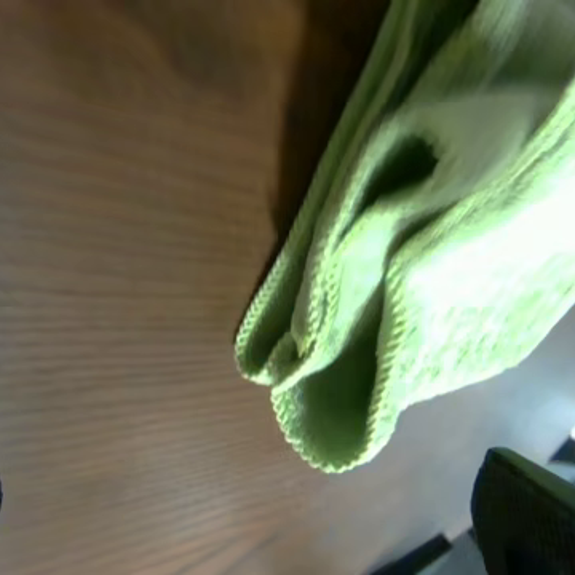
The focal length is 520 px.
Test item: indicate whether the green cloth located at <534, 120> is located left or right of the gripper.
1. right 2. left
1
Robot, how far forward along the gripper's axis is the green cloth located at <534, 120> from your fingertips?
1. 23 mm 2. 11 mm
1
